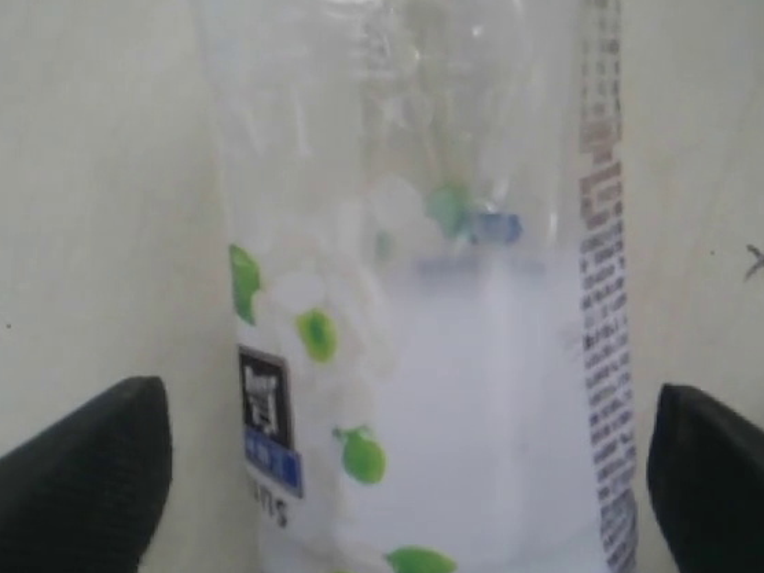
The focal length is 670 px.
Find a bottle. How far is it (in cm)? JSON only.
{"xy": [419, 160], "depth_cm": 8.1}
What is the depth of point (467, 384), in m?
0.08
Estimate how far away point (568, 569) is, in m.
0.09
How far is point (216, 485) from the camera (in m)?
0.16
